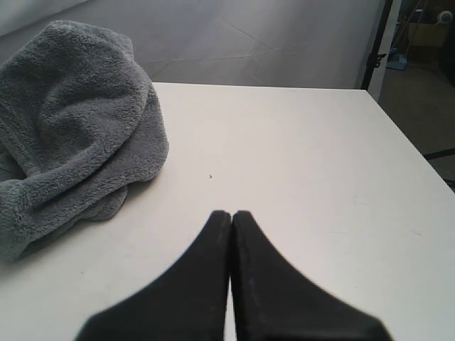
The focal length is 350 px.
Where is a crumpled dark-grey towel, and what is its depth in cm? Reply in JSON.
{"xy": [70, 134], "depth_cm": 34.2}
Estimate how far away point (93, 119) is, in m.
0.342
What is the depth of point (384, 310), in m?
0.278
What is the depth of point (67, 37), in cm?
34.5
